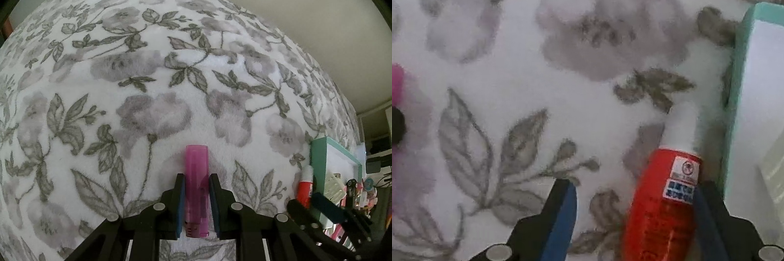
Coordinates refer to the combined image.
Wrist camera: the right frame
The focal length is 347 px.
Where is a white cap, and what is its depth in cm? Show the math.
Location: (682, 128)
Endpoints: (665, 122), (699, 130)
Apparent span = √((699 - 665)² + (130 - 122)²) = 35 px
Real span ≈ 1.5 cm
Distance from the camera = focal length · real span / apparent span = 347 · 1.5 / 35 = 14.9 cm
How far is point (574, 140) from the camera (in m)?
0.153
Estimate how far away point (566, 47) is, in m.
0.165
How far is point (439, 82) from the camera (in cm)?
15.8
